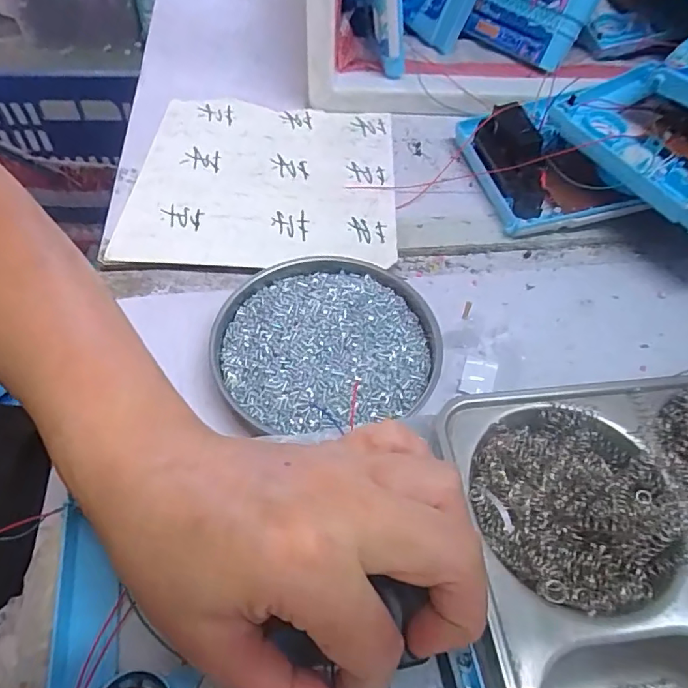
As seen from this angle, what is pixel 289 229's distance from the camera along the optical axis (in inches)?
15.59

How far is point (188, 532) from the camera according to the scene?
16.2 cm

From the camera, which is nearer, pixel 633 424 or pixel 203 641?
pixel 203 641

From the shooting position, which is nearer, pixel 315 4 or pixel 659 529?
pixel 659 529

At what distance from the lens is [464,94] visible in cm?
48.8

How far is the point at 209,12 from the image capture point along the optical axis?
630mm

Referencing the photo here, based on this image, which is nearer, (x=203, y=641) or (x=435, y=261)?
(x=203, y=641)

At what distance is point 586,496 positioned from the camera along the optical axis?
0.813 ft

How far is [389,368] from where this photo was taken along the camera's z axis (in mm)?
305

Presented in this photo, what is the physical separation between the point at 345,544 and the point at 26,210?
24.3cm

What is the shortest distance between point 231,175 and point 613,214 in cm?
30.6

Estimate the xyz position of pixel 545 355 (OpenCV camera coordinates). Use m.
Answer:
(0.133, 0.007, 0.346)

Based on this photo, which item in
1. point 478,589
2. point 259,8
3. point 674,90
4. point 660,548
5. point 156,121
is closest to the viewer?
point 478,589

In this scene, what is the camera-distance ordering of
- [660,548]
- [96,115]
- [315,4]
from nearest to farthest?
[660,548]
[315,4]
[96,115]

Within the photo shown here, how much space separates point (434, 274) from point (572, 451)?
0.169 m

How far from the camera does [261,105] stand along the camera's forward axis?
501 millimetres

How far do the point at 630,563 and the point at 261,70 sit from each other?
549 mm

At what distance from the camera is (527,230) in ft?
1.293

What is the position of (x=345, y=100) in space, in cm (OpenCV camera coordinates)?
(0.1, -23.0, 49.0)

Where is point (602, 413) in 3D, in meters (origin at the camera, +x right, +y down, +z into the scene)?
(0.136, 0.036, 0.276)

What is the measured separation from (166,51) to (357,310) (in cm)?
43.5

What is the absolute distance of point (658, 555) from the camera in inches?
9.14

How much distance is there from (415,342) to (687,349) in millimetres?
184
